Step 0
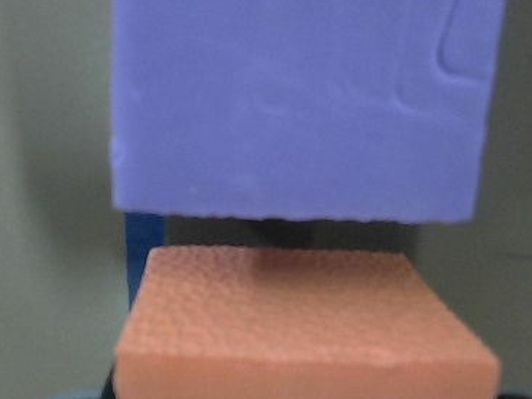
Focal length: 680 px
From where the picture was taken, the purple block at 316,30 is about 10.2 cm away.
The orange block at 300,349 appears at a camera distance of 10.8 cm.
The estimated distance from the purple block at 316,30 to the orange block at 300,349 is 5.0 cm.
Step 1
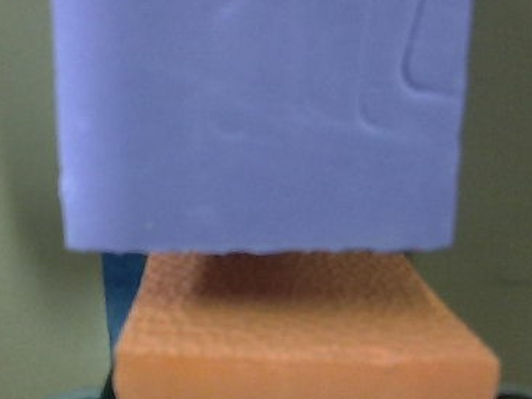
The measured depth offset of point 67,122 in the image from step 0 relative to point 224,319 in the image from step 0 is 4.9 cm.
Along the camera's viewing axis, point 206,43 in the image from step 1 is 9.5 cm out.
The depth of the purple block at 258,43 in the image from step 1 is 9.5 cm.
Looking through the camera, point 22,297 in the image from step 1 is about 16.8 cm away.
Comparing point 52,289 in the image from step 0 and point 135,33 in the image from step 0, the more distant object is point 52,289 in the image from step 0.
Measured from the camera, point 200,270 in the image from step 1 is 13.8 cm away.
